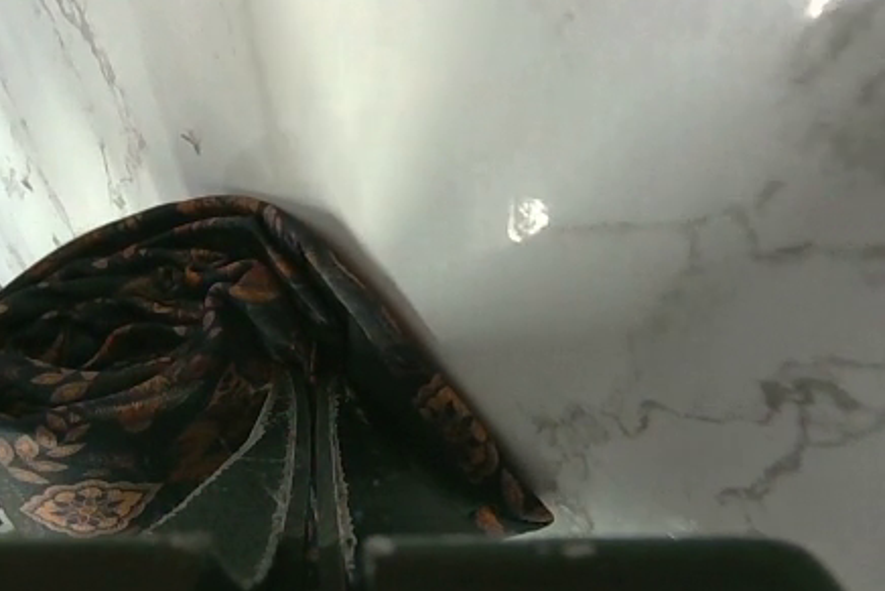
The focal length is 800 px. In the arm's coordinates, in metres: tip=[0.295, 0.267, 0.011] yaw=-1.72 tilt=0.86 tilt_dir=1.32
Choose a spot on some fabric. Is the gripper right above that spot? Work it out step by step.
Fabric: pixel (110, 380)
Spot straight below the gripper: (344, 372)
Offset right in the picture ≈ -0.019 m
Offset up in the picture ≈ 0.011 m
Picture right, in the arm's axes = (cos(yaw), sin(yaw)) = (cos(-1.72), sin(-1.72)) = (-0.149, -0.989)
Picture up, in the arm's axes = (-sin(yaw), cos(yaw)) = (0.989, -0.149)
Move = offset right × picture right + offset up × picture up = -0.019 × (-0.149, -0.989) + 0.011 × (0.989, -0.149) = (0.014, 0.017) m
New position = tip + move = (0.295, 0.267) + (0.014, 0.017) = (0.309, 0.284) m
Distance to move = √(0.014² + 0.017²) = 0.022 m
Lined up (within 0.02 m)? 0.022 ≥ 0.02, so no
